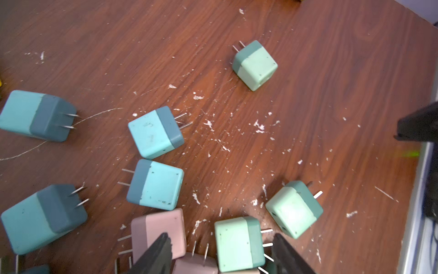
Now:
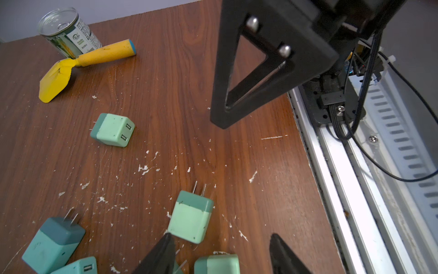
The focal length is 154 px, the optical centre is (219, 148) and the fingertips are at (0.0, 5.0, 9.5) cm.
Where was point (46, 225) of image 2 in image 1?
[163, 112]
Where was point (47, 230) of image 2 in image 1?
[164, 119]
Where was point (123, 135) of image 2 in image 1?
[262, 80]
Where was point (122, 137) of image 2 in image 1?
[261, 81]
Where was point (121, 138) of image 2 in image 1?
[260, 81]
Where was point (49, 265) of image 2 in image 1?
[152, 152]
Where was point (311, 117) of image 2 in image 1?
[429, 203]
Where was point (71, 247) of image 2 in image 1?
[170, 148]
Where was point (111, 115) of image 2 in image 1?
[265, 50]
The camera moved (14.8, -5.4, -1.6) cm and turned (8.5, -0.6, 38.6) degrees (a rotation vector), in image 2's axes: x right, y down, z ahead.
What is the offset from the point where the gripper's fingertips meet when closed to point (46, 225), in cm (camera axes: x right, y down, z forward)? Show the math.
Same point in image 1: (163, 112)
Lens distortion: small
Without the rotation = (163, 112) rotated by (-8.5, 0.6, -38.6) degrees = (162, 175)
Parallax in x = 162 - 46 = 116 px
Pixels from centre = 162 - 219 = -57 px
Depth = (focal length · move right - pixels from centre · move ahead) / parallax = (154 · 14.8 - (-57) · (-1.6)) / 116 = (2279.2 - 91.2) / 116 = 2188 / 116 = 18.9 cm
Right of the camera ≈ -21.4 cm
Down from the camera ≈ 8.7 cm
From the fingertips = (right, down, depth) - fingertips = (-21.4, 8.7, 18.9) - (0.0, 5.0, 9.5) = (-21.4, 3.7, 9.4) cm
Would closing now pinch that exact spot? no
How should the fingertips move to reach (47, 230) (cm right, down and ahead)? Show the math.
Same point in image 1: (164, 119)
Lens distortion: small
Without the rotation = (164, 119) rotated by (-8.5, 0.6, -38.6) degrees = (167, 180)
Parallax in x = 167 - 47 = 120 px
Pixels from centre = 167 - 219 = -52 px
Depth = (focal length · move right - pixels from centre · move ahead) / parallax = (154 · 14.8 - (-52) · (-1.6)) / 120 = (2279.2 - 83.2) / 120 = 2196 / 120 = 18.3 cm
Right of the camera ≈ -20.6 cm
Down from the camera ≈ 9.1 cm
From the fingertips = (right, down, depth) - fingertips = (-20.6, 9.1, 18.3) - (0.0, 5.0, 9.5) = (-20.6, 4.1, 8.8) cm
Would closing now pinch that exact spot? no
